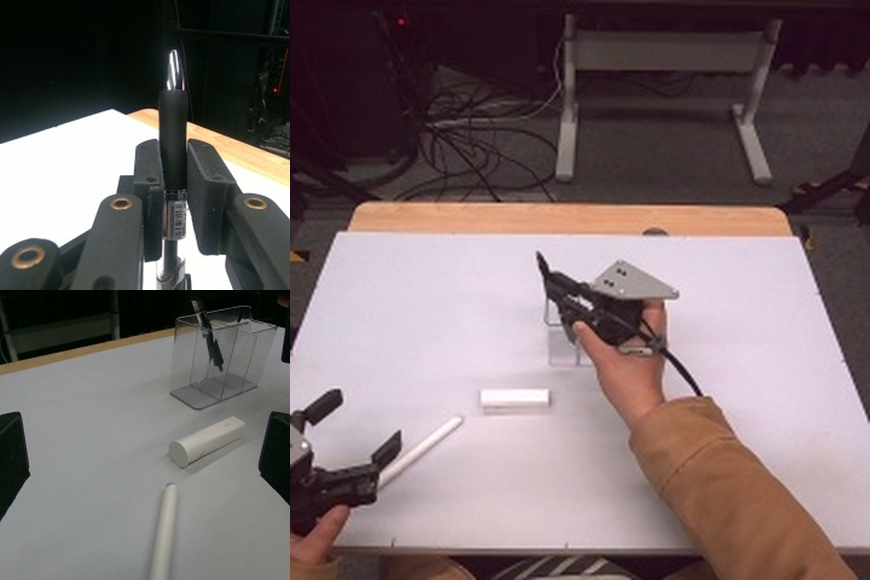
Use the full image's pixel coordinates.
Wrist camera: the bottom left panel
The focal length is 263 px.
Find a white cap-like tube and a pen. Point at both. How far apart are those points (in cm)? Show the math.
White cap-like tube: at (205, 440), depth ≈ 26.1 cm
Pen: at (209, 336), depth ≈ 28.7 cm
Gap in the image plane ≈ 11.4 cm
Depth gap = 28.7 - 26.1 = 2.6 cm
Straight-line distance = √(gap in the image plane² + depth gap²) = √(11.4² + 2.6²) = 11.7 cm
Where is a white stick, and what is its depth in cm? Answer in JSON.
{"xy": [163, 531], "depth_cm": 19.3}
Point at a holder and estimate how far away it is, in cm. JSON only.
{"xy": [226, 355], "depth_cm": 31.3}
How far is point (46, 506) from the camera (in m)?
0.225
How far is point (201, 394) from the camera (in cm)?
33.1
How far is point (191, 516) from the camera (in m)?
0.215
